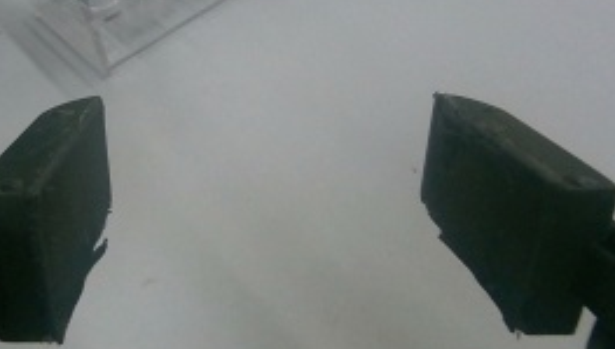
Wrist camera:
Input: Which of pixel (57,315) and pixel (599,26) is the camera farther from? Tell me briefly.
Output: Farther: pixel (599,26)
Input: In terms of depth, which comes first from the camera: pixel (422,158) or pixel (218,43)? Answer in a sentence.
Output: Pixel (422,158) is closer.
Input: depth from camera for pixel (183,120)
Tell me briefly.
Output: Roughly 0.227 metres from the viewpoint.
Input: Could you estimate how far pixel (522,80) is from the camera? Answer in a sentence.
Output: It's 0.245 metres away.
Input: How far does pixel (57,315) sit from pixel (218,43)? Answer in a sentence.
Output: I get 0.206 metres.
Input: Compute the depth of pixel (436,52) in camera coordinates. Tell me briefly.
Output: Around 0.256 metres.
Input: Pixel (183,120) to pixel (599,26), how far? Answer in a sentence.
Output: The distance is about 0.209 metres.
